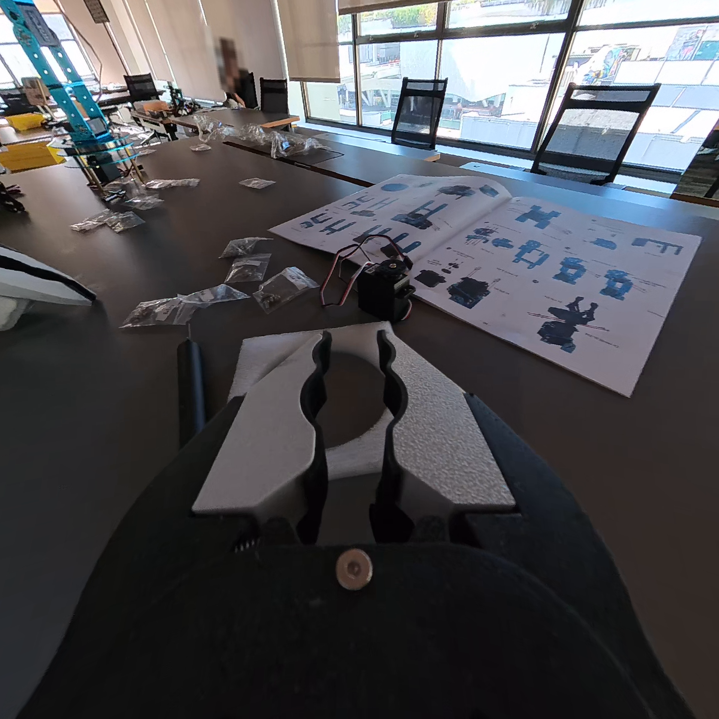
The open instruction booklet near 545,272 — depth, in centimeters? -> about 29.9 cm
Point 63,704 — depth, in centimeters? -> about 4.0 cm
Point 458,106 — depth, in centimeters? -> about 319.6 cm
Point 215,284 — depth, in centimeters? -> about 31.8 cm
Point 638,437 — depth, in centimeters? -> about 17.7 cm
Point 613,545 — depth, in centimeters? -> about 14.1 cm
